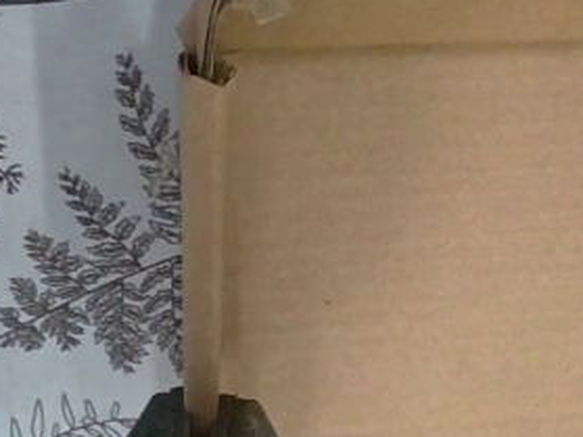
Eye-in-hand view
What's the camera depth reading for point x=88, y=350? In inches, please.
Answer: 6.1 inches, roughly.
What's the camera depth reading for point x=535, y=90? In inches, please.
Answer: 6.2 inches, roughly.
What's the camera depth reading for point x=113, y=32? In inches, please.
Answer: 5.7 inches, roughly.
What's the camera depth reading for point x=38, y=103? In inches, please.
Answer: 5.7 inches, roughly.
